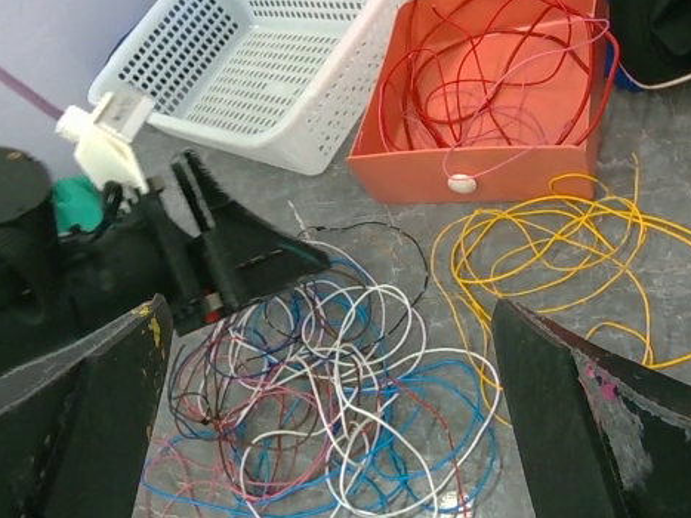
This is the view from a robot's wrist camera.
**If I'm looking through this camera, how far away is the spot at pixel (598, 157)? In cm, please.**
approximately 44.2 centimeters

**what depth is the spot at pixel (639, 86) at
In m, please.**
approximately 0.423 meters

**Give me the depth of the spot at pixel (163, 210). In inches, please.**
approximately 12.3 inches

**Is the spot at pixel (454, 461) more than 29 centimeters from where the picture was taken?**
yes

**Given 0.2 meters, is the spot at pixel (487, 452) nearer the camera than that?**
no

